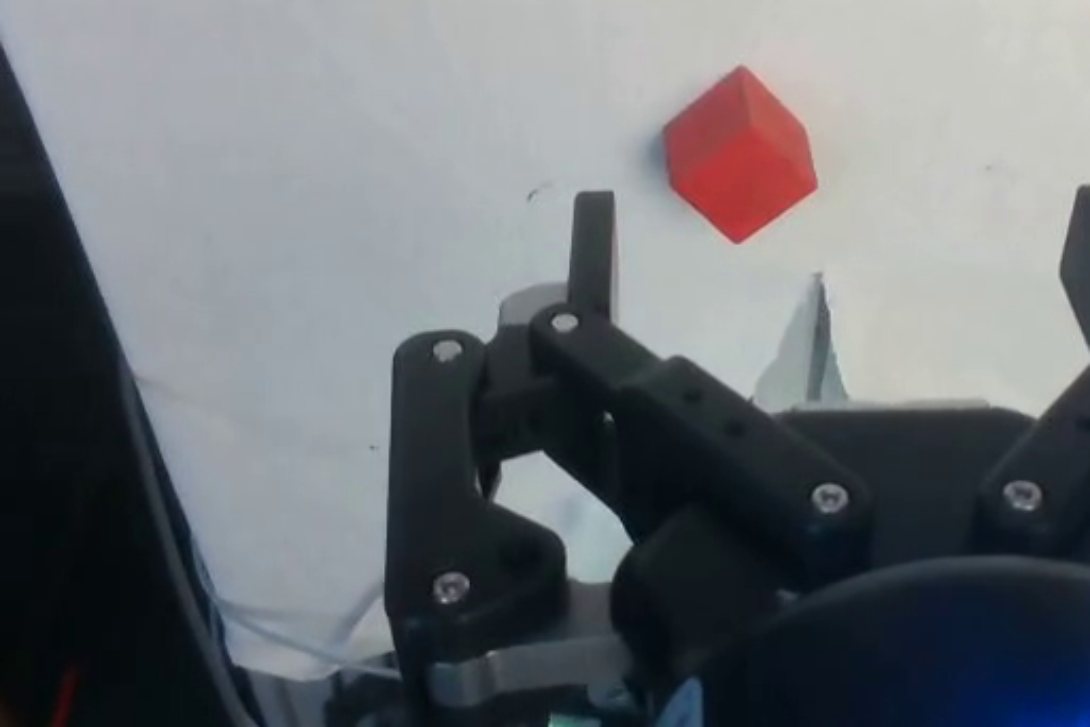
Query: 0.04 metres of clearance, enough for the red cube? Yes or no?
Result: No.
